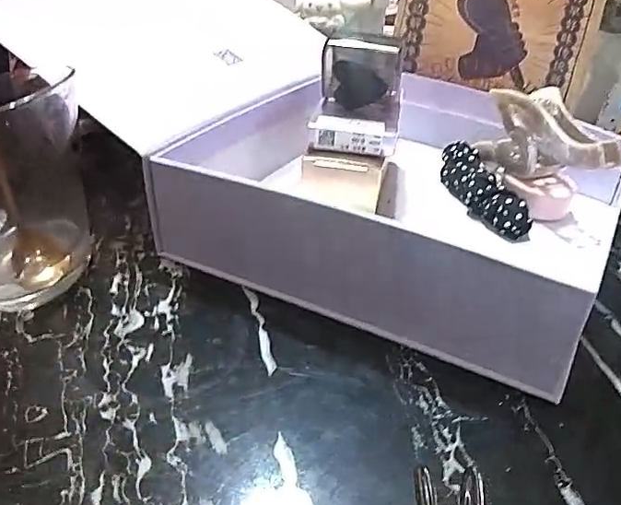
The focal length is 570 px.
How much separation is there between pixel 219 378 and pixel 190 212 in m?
0.091

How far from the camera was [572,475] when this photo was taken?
0.613ft

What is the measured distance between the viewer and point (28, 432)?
0.210 m

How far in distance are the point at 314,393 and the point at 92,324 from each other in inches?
4.71

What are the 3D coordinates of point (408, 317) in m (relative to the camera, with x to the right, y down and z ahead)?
(0.042, 0.028, 0.241)

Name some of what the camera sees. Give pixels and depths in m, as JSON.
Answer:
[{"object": "black marble table", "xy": [115, 444], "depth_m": 0.204}, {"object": "dotted black scrunchie", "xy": [488, 191], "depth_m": 0.331}, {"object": "spoon", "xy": [38, 261], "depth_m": 0.265}, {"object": "box lid", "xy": [143, 2], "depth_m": 0.378}, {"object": "open lilac box", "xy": [382, 269], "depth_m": 0.237}]

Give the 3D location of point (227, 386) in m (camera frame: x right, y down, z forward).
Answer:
(-0.035, 0.054, 0.229)

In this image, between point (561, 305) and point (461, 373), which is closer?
point (561, 305)

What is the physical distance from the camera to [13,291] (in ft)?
0.866

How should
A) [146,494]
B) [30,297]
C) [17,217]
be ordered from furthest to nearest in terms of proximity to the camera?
[30,297]
[17,217]
[146,494]

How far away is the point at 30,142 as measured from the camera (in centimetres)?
23.6

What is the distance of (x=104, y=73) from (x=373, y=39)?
15.6cm

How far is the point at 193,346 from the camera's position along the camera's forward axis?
25.0 cm

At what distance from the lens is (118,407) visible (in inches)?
8.66

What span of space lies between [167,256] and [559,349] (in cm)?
20.8

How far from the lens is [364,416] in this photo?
0.704 ft

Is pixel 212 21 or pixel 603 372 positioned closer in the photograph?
pixel 603 372

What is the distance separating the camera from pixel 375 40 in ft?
1.035
